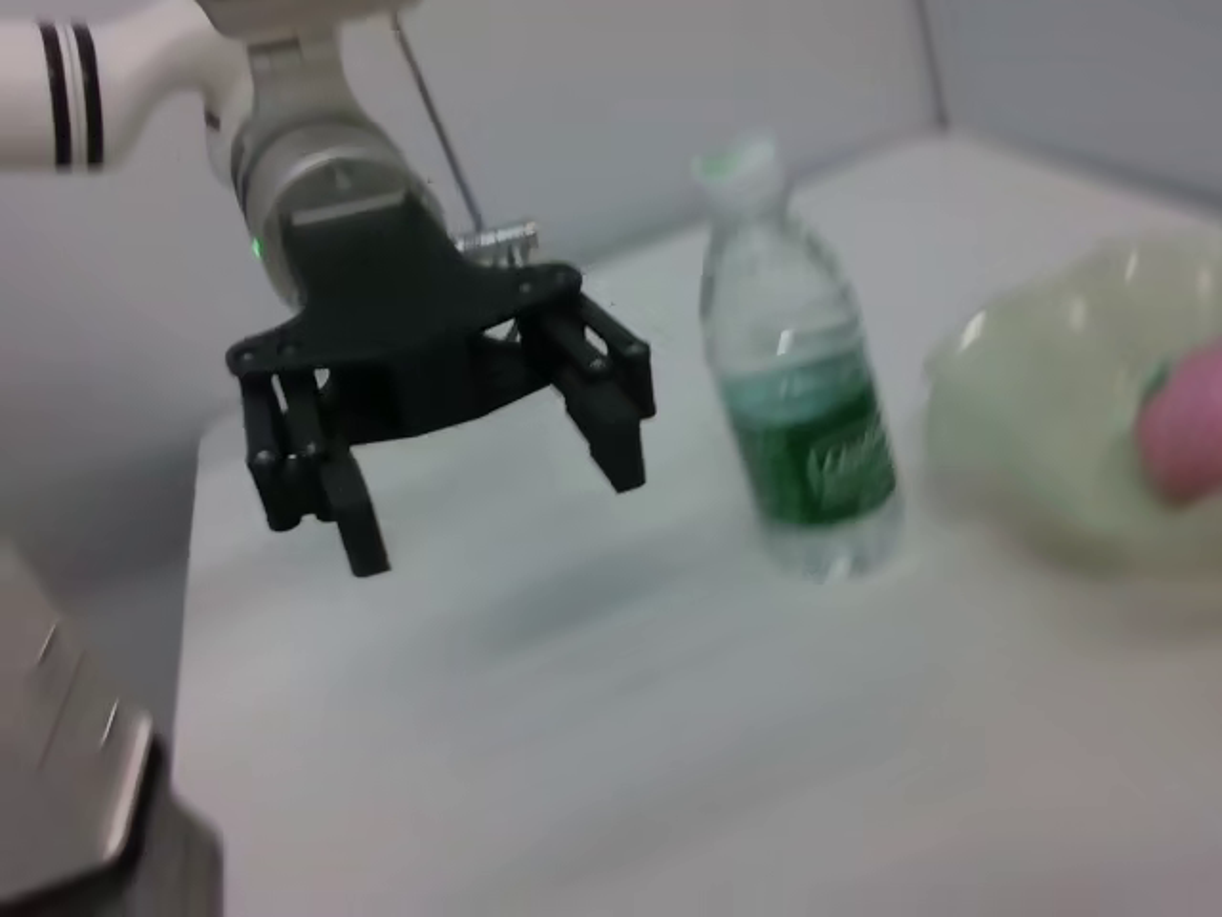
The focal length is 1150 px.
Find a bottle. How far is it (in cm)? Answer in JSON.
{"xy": [800, 402], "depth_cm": 42.5}
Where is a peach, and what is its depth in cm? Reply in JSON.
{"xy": [1188, 423], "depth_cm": 41.4}
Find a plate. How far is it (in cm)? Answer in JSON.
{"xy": [1051, 449], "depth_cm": 48.9}
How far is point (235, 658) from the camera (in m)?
0.560
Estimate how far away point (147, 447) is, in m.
0.854
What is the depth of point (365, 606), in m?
0.563
